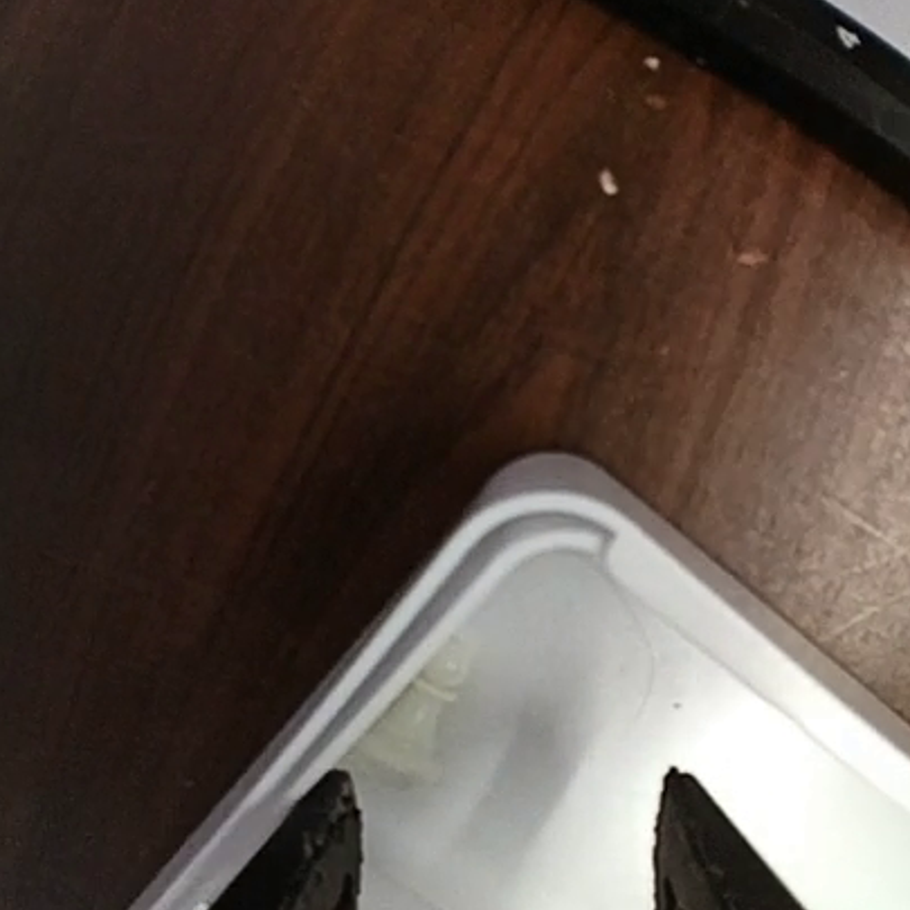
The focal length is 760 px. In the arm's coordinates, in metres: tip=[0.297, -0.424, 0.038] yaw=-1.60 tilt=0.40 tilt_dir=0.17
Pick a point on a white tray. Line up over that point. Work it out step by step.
White tray: pixel (628, 663)
Spot straight below the gripper: (521, 736)
Offset right in the picture ≈ 0.017 m
Offset up in the picture ≈ 0.013 m
Picture right, in the arm's axes = (cos(yaw), sin(yaw)) = (cos(-1.60), sin(-1.60)) = (-0.029, -1.000)
Picture up, in the arm's axes = (-sin(yaw), cos(yaw)) = (1.000, -0.029)
Move = offset right × picture right + offset up × picture up = 0.017 × (-0.029, -1.000) + 0.013 × (1.000, -0.029) = (0.013, -0.017) m
New position = tip + move = (0.297, -0.424) + (0.013, -0.017) = (0.310, -0.441) m
Distance to move = √(0.013² + (-0.017)²) = 0.021 m
Lined up to begin with (within 0.02 m)? 0.021 ≥ 0.02, so no
